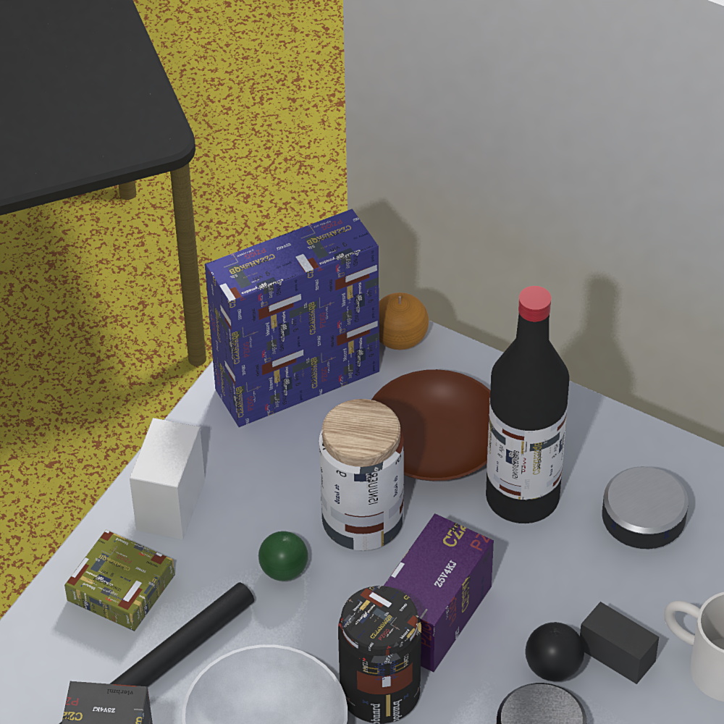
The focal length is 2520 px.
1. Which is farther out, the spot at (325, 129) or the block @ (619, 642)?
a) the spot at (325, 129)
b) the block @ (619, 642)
a)
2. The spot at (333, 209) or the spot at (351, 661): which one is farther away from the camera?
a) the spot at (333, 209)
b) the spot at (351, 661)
a)
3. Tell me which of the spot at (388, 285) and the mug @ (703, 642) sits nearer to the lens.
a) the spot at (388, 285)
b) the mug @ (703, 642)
b)
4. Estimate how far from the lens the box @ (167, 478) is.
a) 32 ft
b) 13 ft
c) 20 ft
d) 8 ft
d)
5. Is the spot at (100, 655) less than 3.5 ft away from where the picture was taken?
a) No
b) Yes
a)
